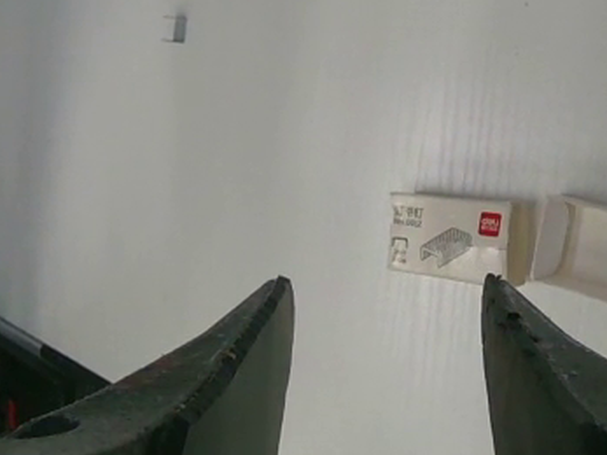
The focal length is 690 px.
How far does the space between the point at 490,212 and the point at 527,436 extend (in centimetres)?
14.9

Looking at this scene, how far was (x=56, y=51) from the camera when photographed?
464mm

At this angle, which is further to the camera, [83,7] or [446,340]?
[83,7]

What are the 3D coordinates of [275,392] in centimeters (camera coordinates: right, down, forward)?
(-0.5, 3.0, 12.8)

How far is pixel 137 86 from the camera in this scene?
15.99 inches

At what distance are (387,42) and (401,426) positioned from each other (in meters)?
0.16

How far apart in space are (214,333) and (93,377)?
1.247 ft

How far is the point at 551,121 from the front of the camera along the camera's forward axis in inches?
9.18

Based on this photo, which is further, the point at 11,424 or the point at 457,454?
the point at 11,424

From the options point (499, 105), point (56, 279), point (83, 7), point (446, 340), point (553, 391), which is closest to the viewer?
point (553, 391)

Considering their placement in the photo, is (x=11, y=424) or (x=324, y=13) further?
(x=11, y=424)

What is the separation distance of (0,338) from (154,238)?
19.9cm

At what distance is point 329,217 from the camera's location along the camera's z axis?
31.2 centimetres

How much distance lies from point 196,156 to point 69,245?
14.6cm

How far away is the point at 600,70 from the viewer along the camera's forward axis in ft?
0.72

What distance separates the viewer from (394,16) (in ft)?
0.91

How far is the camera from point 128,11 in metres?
0.41

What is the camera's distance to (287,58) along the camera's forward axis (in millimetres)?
322

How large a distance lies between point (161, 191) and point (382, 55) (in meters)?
0.17

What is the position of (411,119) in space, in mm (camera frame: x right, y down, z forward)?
(44, -44, 275)

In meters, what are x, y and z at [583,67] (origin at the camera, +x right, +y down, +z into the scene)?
(0.096, -0.055, 0.224)

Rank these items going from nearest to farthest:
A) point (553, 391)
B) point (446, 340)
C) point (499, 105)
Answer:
point (553, 391) < point (499, 105) < point (446, 340)

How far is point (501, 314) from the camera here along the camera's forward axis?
0.388 ft
